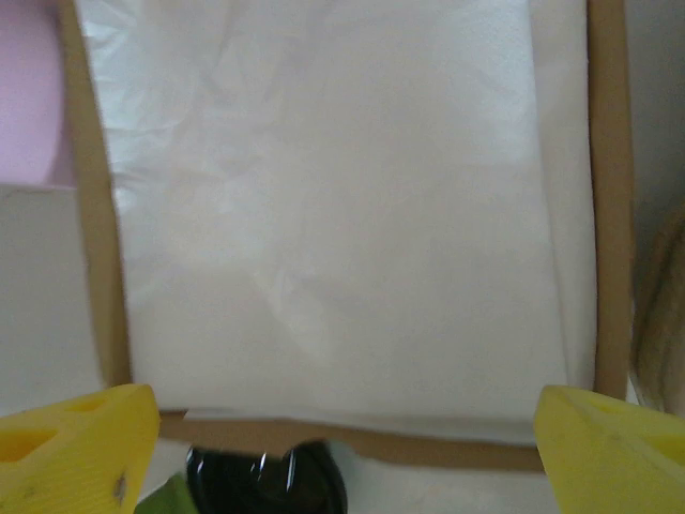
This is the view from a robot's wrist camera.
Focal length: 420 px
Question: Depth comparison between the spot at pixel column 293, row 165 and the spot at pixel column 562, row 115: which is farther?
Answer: spot at pixel column 293, row 165

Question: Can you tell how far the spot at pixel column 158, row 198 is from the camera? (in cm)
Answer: 20.4

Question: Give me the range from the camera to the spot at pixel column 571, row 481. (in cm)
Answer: 8.1

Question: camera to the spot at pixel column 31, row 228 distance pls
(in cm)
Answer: 27.4

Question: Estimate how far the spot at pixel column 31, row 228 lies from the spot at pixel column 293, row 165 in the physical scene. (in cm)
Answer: 20.7

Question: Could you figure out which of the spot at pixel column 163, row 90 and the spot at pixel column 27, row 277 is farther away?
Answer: spot at pixel column 27, row 277

